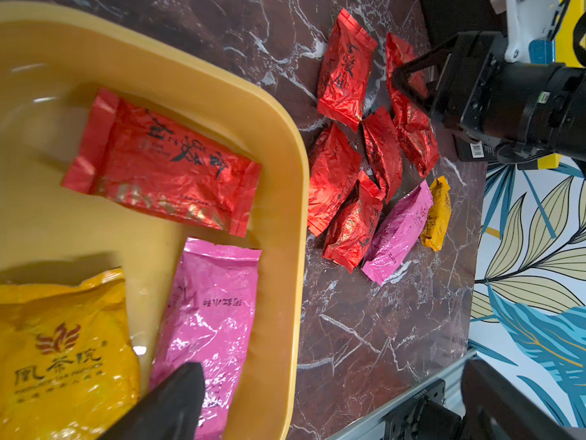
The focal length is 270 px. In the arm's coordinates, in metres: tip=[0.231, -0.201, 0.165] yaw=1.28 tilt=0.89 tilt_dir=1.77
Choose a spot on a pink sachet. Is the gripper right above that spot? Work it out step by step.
Pink sachet: at (209, 313)
Going straight down, the gripper lands at: (194, 289)
Offset right in the image: about 0.007 m
Offset up in the image: about -0.016 m
Image right, in the arm's axes = (cos(yaw), sin(yaw)) = (cos(1.28), sin(1.28)) = (0.287, 0.958)
Image up, in the arm's axes = (-sin(yaw), cos(yaw)) = (-0.958, 0.287)
Move = offset right * image right + offset up * image up = 0.007 * (0.287, 0.958) + (-0.016) * (-0.958, 0.287) = (0.017, 0.002) m
Target = tip + move = (0.231, -0.201) + (0.017, 0.002) = (0.248, -0.199) m
Length of the move = sqrt(0.017^2 + 0.002^2) = 0.017 m
Lined up (within 0.02 m)? 0.017 < 0.02, so yes
